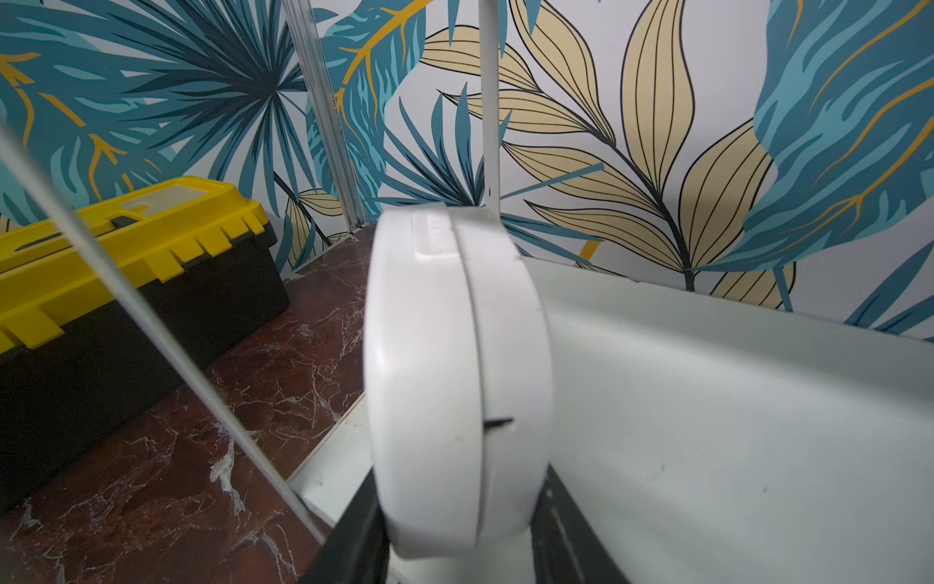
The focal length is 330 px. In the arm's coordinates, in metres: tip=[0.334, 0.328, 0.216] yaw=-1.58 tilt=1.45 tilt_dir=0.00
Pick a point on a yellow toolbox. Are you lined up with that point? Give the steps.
Yellow toolbox: pixel (183, 234)
Spot straight below the gripper: (461, 475)
Error right in the picture ≈ -0.316 m
Error up in the picture ≈ 0.285 m
Picture right, in the arm's axes = (cos(yaw), sin(yaw)) = (cos(-1.58), sin(-1.58)) = (-0.009, -1.000)
Picture up, in the arm's axes = (-sin(yaw), cos(yaw)) = (1.000, -0.009)
Move = error right × picture right + error up × picture up = -0.316 × (-0.009, -1.000) + 0.285 × (1.000, -0.009) = (0.288, 0.313) m
Goal = tip + move = (0.334, 0.328) + (0.288, 0.313) = (0.622, 0.641) m
Length of the move = √(0.288² + 0.313²) = 0.425 m
Lined up (within 0.02 m)? 0.425 ≥ 0.02, so no
